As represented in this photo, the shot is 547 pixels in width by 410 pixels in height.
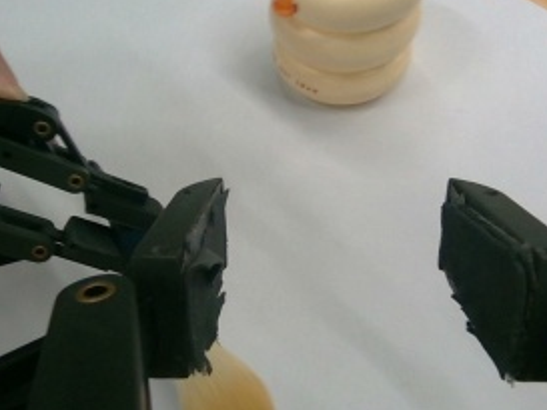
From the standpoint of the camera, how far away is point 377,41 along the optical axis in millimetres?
260

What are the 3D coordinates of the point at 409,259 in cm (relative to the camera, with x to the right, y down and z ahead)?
(8.2, 3.2, 25.8)

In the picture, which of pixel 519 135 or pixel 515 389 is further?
pixel 519 135

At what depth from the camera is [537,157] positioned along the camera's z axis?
0.28 meters

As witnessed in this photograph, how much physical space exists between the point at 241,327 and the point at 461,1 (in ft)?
1.06

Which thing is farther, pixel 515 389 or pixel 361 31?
pixel 361 31

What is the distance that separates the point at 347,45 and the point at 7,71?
0.597 feet

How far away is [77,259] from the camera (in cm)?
17.9

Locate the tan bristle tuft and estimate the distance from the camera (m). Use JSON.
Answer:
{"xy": [223, 403], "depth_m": 0.229}

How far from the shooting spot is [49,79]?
1.146 feet

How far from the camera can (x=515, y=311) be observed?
0.236ft

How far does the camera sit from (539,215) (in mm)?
263

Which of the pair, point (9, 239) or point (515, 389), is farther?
point (515, 389)

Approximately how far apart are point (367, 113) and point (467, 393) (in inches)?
7.45

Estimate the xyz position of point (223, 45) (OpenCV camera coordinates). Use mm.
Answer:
(-40, -131, 354)

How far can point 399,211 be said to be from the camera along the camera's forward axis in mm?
273

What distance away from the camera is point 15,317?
26.1 centimetres

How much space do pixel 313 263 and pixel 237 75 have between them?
0.16m
